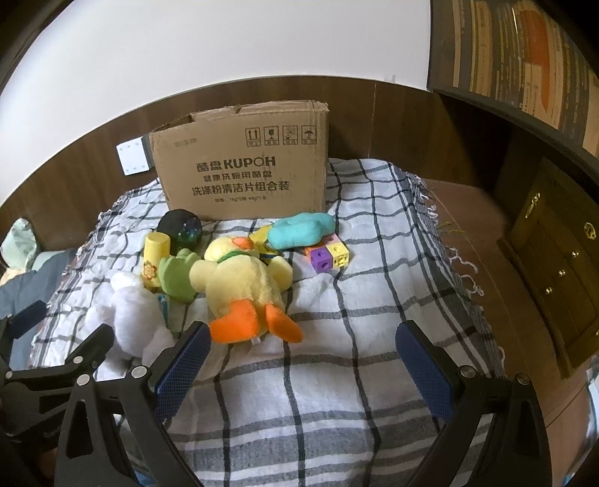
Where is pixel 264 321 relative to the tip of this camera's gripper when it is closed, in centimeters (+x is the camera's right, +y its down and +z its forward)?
(-3.0, 1.3, 4.1)

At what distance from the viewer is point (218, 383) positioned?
0.157 metres

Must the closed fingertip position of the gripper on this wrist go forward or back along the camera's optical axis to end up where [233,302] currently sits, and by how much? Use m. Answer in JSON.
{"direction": "forward", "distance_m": 0.036}

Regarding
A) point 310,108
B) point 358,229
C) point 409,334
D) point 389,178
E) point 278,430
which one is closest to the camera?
point 409,334

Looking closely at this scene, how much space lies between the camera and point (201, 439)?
12.8 cm

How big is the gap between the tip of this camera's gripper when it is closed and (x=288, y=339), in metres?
0.052

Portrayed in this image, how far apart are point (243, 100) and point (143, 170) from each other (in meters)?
0.292

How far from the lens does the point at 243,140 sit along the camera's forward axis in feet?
0.780

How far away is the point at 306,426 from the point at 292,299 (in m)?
0.120

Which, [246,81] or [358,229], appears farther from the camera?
[246,81]

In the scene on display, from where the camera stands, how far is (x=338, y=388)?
162 mm

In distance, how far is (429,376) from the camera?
6.8 centimetres

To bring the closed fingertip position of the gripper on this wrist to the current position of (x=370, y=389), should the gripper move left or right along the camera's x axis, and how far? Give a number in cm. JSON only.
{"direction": "right", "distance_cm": 5.4}

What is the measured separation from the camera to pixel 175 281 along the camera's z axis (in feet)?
0.687

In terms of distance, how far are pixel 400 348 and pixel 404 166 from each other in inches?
18.60

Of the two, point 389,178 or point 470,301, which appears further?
point 389,178

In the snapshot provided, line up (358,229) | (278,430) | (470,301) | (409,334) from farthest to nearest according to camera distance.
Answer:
(358,229) > (470,301) > (278,430) > (409,334)

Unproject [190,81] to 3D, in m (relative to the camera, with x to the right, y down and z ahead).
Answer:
(-0.237, -0.374, 0.340)

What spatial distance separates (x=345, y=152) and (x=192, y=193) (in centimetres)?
31.5

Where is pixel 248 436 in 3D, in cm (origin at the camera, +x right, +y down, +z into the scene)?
(-4.0, 13.6, 13.4)

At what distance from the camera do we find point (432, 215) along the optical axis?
349mm

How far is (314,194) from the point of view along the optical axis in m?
0.292

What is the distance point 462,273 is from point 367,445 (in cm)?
24.6

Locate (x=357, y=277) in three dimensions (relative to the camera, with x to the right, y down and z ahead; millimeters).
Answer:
(60, 22, 245)

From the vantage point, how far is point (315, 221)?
240 millimetres

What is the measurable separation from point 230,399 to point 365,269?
19.2 centimetres
